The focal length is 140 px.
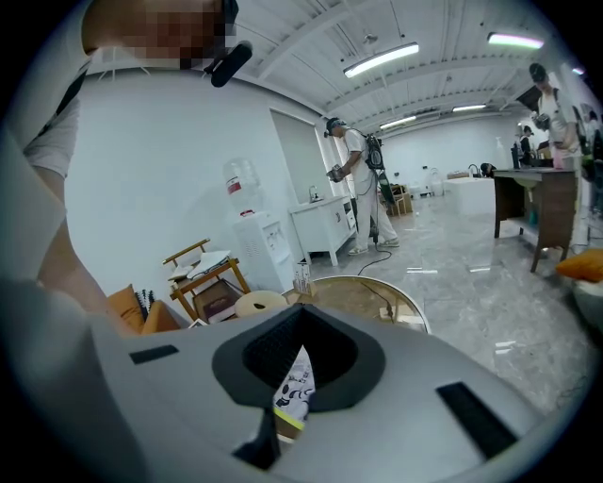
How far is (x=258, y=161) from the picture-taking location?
159.4 cm

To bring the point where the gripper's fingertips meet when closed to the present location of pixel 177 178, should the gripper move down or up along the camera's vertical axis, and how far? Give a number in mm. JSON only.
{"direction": "up", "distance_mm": 535}

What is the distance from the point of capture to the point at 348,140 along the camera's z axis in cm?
136.6

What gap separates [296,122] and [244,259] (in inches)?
115.78

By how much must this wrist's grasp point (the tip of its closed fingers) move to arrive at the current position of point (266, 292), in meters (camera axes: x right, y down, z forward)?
(-0.136, 0.164, 0.399)

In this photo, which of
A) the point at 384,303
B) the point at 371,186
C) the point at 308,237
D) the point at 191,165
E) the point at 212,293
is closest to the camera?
the point at 384,303

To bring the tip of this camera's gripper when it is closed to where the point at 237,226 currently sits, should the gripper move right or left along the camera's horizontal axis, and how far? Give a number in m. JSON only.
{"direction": "left", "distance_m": 0.531}

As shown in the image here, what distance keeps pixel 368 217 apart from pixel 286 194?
111.4 centimetres

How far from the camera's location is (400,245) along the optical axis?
5.485 ft

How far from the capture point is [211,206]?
1.158 metres

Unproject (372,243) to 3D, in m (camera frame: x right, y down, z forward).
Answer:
(1.035, 0.129, 2.030)

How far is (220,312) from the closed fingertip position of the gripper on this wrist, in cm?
65.7

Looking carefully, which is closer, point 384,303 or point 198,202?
point 384,303

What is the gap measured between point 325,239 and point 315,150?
233.4cm

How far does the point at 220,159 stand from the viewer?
1.238 meters

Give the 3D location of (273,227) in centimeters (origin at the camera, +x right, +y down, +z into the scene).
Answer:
(-24.7, -6.1, 114.5)

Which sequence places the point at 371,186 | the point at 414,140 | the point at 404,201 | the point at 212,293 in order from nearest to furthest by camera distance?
the point at 212,293 → the point at 371,186 → the point at 404,201 → the point at 414,140

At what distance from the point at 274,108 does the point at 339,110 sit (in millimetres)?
2183

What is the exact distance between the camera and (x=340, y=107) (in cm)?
266.3

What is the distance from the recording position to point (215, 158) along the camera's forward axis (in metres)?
1.192

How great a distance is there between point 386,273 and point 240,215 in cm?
142.8

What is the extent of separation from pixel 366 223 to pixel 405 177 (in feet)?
14.740

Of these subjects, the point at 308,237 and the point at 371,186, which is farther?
the point at 308,237

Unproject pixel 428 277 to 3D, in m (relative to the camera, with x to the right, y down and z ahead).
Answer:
(1.061, 0.364, 0.965)

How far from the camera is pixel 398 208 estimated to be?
290.8 cm

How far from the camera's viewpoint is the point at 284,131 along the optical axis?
2240 mm

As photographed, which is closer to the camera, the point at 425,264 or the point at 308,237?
the point at 425,264
